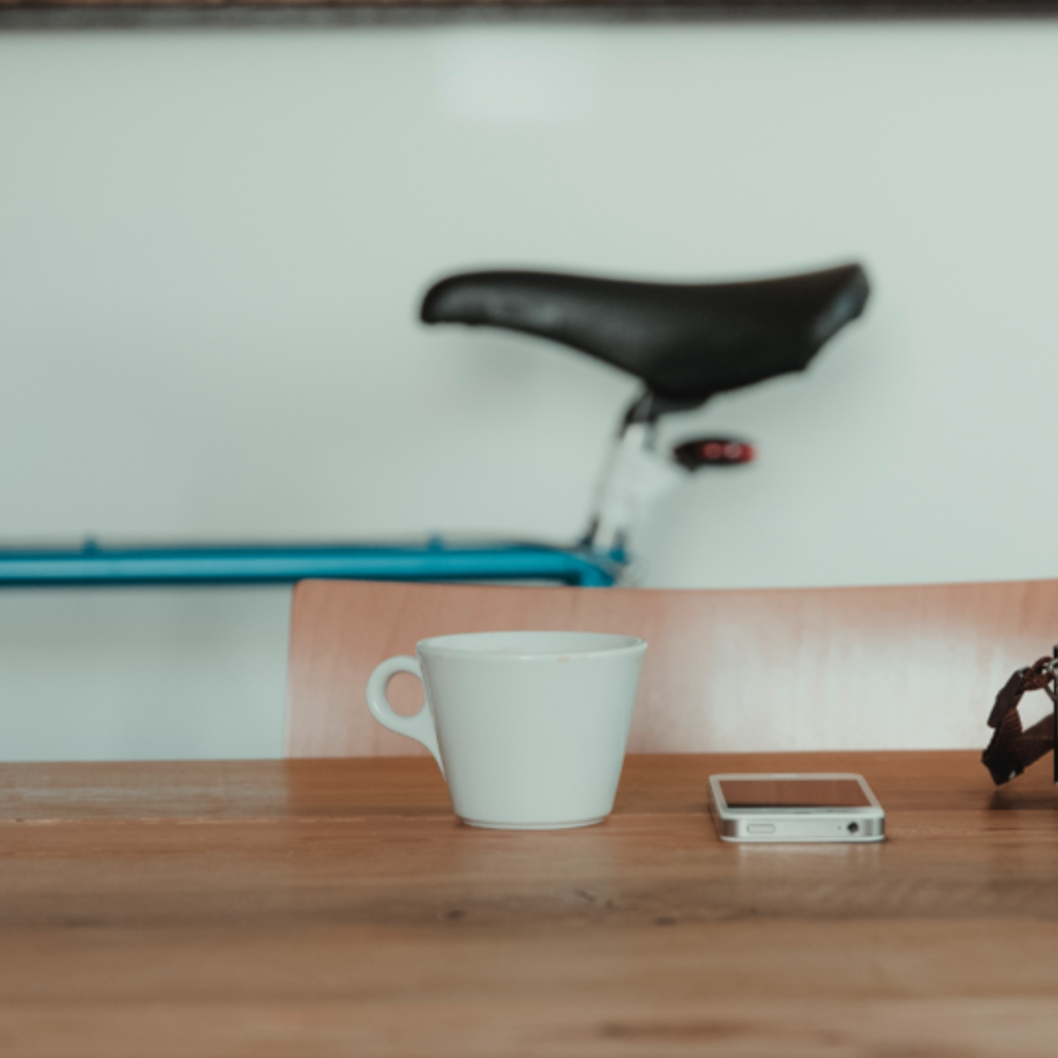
- distance the white ceramic mug @ <522, 722> to the white smartphone @ <795, 809>: 10.0 centimetres
- range to the white smartphone: 61.1 centimetres
- lens-to-white ceramic mug distance: 62.0 centimetres
- depth to the point at <492, 795>: 62.7 centimetres
